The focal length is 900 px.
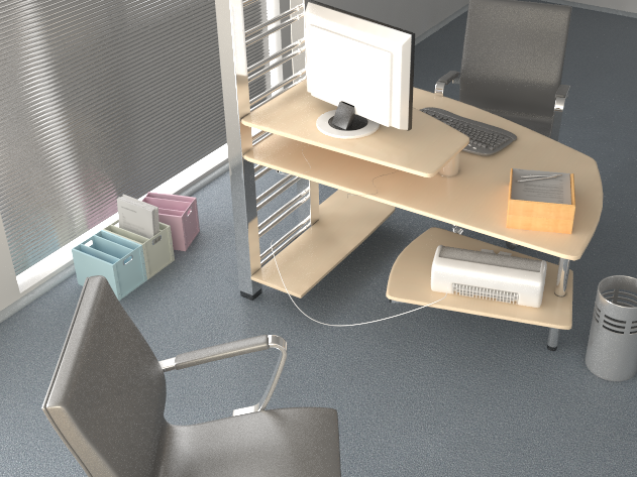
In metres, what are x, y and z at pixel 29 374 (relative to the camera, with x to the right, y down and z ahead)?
(-1.14, 0.54, 3.64)

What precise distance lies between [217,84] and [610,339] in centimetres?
252

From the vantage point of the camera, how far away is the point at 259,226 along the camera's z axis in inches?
154

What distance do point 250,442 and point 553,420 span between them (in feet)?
4.33

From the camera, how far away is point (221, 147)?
510cm

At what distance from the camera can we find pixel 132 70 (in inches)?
168

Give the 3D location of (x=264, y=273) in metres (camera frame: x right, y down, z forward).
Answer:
(-0.23, 0.15, 3.93)

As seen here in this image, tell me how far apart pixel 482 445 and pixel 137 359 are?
142 cm

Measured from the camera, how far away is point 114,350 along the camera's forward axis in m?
2.31

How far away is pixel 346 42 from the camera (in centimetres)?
327

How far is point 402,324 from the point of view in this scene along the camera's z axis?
383 centimetres

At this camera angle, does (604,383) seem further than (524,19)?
No

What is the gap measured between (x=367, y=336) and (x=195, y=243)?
1.09 metres

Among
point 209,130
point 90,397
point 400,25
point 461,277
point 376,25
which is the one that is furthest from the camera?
point 400,25

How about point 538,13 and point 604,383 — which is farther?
point 538,13

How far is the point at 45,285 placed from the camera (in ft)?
13.4

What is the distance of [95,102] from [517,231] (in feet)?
6.84

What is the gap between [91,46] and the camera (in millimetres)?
4009

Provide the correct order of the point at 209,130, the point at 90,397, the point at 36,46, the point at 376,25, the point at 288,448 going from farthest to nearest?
1. the point at 209,130
2. the point at 36,46
3. the point at 376,25
4. the point at 288,448
5. the point at 90,397

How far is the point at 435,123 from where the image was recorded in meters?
3.44

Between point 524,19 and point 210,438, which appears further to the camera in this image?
point 524,19

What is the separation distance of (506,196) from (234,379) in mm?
1281

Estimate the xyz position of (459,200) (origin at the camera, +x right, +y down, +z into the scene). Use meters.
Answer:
(0.52, -0.14, 3.26)
